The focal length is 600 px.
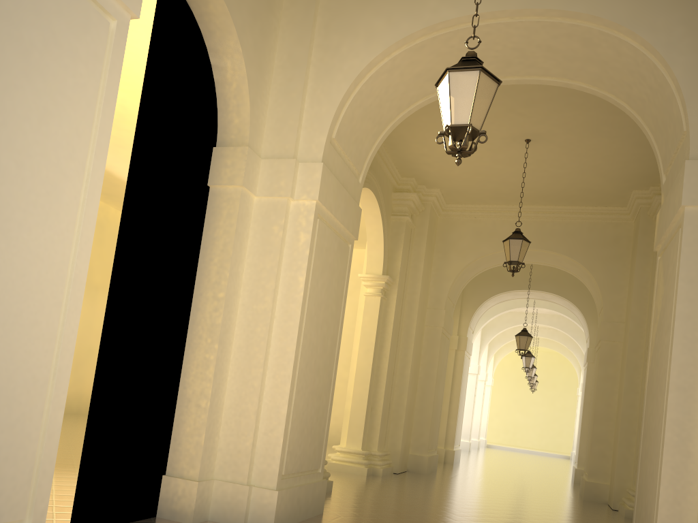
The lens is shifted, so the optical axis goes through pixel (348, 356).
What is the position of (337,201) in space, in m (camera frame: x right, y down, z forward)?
(-0.13, -1.84, 7.06)

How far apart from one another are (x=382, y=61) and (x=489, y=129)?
15.0ft

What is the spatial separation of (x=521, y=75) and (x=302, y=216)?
10.7ft

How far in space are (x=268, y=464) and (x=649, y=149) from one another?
895 cm

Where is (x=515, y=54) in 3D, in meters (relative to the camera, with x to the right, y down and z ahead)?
(1.91, -3.46, 6.83)

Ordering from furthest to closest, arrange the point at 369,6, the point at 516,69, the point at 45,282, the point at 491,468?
1. the point at 491,468
2. the point at 516,69
3. the point at 369,6
4. the point at 45,282

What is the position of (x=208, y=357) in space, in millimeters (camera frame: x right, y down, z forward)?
(-1478, 13, 6269)

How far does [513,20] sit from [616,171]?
6400mm

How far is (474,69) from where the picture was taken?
14.1 ft

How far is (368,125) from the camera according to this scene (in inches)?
290

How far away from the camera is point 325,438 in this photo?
756 cm

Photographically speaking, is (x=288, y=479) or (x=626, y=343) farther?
(x=626, y=343)

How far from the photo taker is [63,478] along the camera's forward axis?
7.65 m

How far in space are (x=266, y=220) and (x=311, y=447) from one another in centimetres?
268

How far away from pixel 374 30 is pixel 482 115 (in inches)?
113

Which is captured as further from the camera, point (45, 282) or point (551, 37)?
point (551, 37)

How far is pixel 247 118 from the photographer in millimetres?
6413

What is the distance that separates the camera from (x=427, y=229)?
548 inches

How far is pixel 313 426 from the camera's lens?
7142mm

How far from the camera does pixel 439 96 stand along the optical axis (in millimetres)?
4585

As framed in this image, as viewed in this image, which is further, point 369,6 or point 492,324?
point 492,324

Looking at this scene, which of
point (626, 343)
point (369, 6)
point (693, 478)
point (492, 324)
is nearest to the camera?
point (693, 478)

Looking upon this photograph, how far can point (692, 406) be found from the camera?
17.0 feet
